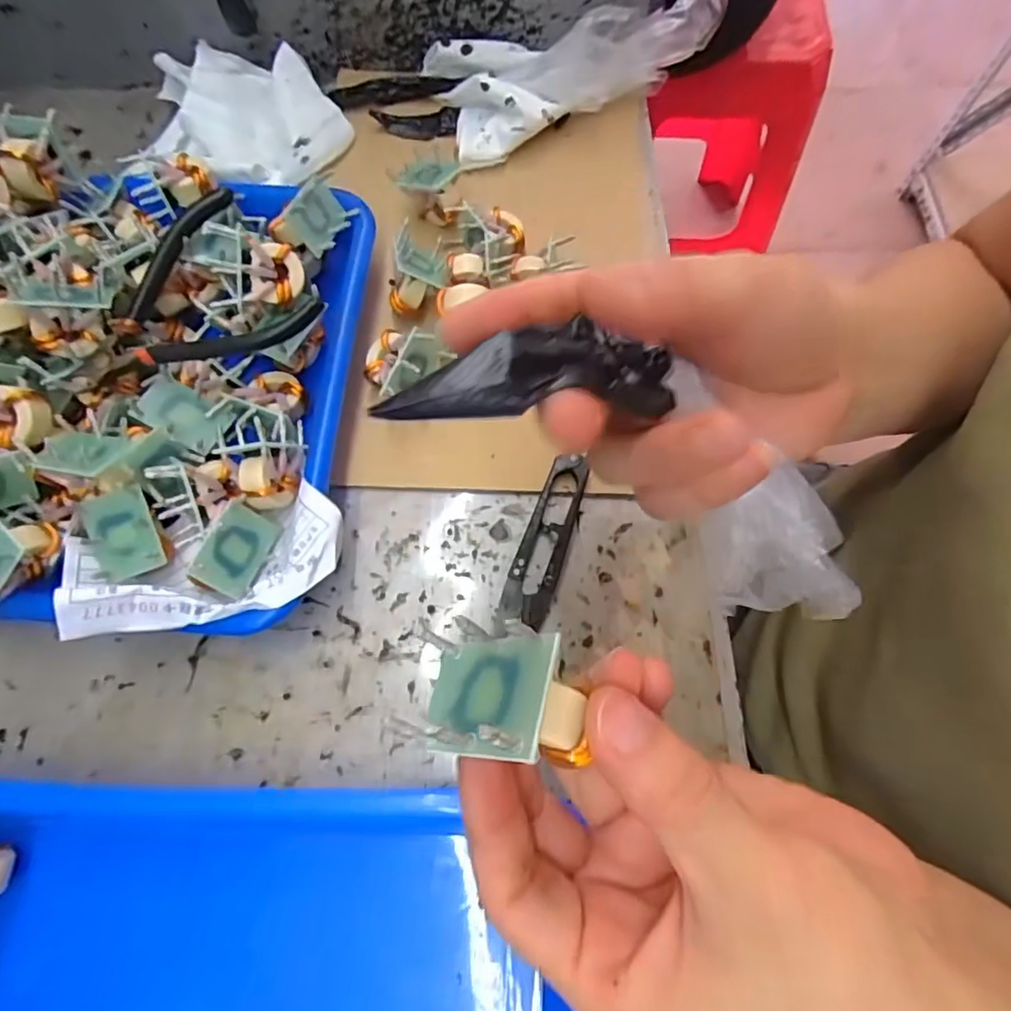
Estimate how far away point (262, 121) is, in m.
0.358
